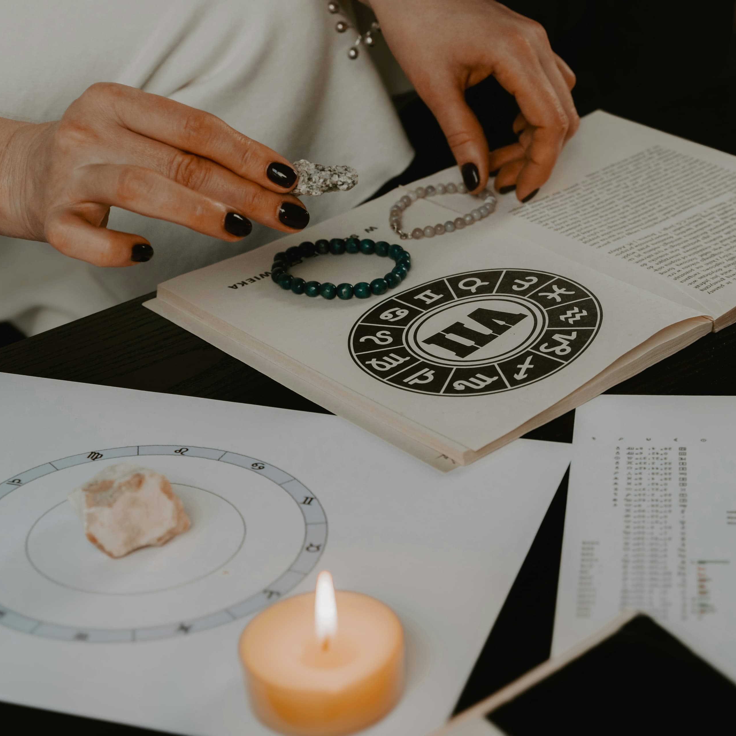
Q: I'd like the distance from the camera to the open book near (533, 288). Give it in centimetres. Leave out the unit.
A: 58.2
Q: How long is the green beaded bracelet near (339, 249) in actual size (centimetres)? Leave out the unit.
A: 6.6
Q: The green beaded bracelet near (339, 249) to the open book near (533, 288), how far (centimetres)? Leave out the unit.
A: 10.7
